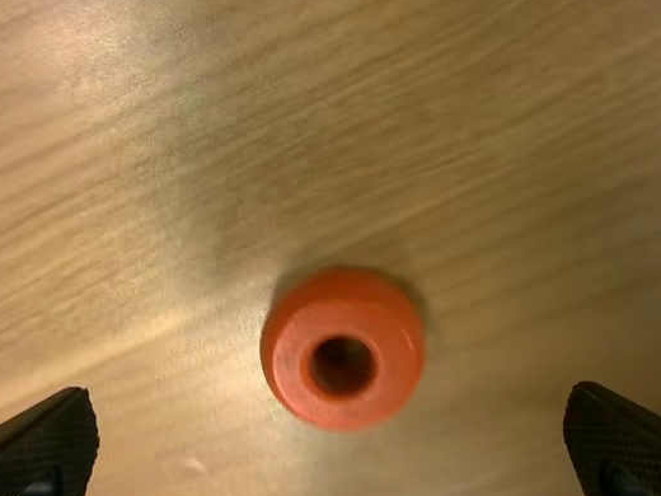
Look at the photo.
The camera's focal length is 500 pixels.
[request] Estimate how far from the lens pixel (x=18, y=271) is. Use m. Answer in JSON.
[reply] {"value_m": 0.140}
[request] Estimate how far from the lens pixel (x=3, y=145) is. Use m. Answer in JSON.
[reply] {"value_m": 0.131}
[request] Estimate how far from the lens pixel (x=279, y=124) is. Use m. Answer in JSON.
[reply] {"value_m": 0.129}
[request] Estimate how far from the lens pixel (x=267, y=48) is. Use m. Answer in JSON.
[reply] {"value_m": 0.124}
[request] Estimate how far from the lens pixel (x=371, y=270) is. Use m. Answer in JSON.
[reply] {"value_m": 0.139}
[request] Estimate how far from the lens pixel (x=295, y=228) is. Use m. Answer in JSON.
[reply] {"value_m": 0.136}
